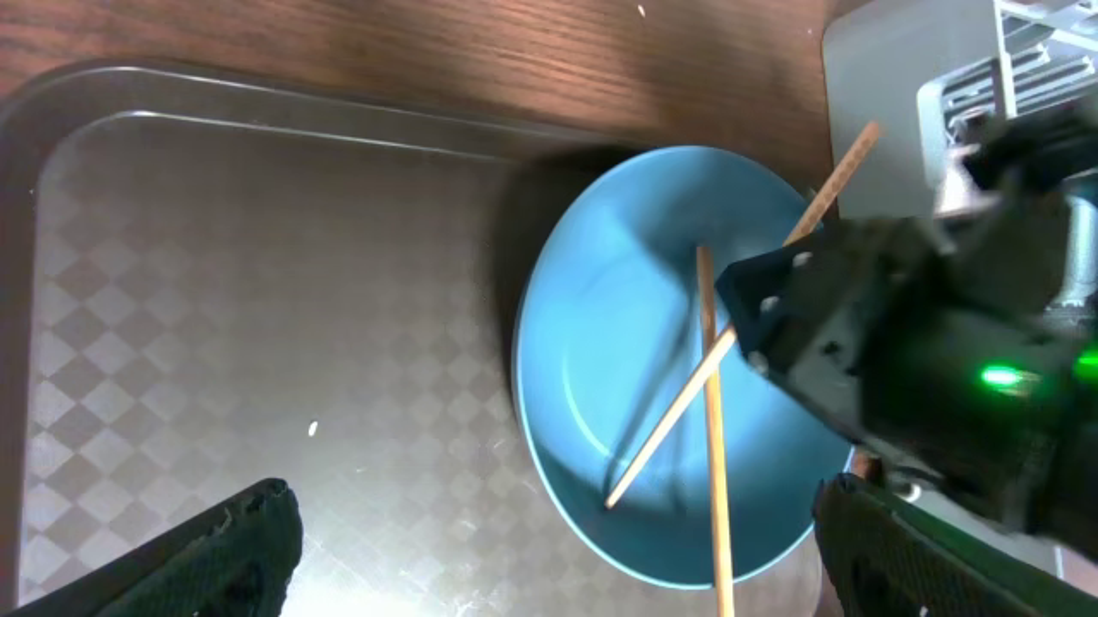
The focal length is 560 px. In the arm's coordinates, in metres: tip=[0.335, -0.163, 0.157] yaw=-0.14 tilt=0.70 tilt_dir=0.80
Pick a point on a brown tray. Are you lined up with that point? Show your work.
Brown tray: pixel (271, 239)
Where the gripper would land if lowered straight down: (384, 417)
Error right in the picture ≈ -0.048 m
Error up in the picture ≈ 0.074 m
Picture right, in the arm's axes = (cos(yaw), sin(yaw)) = (cos(-0.14), sin(-0.14)) = (0.990, -0.140)
Picture up, in the arm's axes = (-sin(yaw), cos(yaw)) = (0.140, 0.990)
Move = error right * picture right + error up * picture up = -0.048 * (0.990, -0.140) + 0.074 * (0.140, 0.990) = (-0.037, 0.080) m
Goal = tip + move = (0.335, -0.163) + (-0.037, 0.080) = (0.298, -0.083) m
Distance to move = sqrt((-0.037)^2 + 0.080^2) = 0.088 m
Lined up (within 0.02 m)? 0.088 >= 0.02, so no
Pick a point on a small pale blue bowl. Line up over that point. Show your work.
Small pale blue bowl: pixel (608, 340)
Where the gripper would land if lowered straight down: (384, 417)
Error right in the picture ≈ 0.110 m
Error up in the picture ≈ 0.037 m
Picture right, in the arm's axes = (cos(yaw), sin(yaw)) = (cos(-0.14), sin(-0.14)) = (0.990, -0.140)
Picture up, in the arm's axes = (-sin(yaw), cos(yaw)) = (0.140, 0.990)
Move = error right * picture right + error up * picture up = 0.110 * (0.990, -0.140) + 0.037 * (0.140, 0.990) = (0.114, 0.021) m
Goal = tip + move = (0.335, -0.163) + (0.114, 0.021) = (0.449, -0.142) m
Distance to move = sqrt(0.114^2 + 0.021^2) = 0.116 m
Lined up before moving (within 0.02 m)? 0.116 >= 0.02, so no
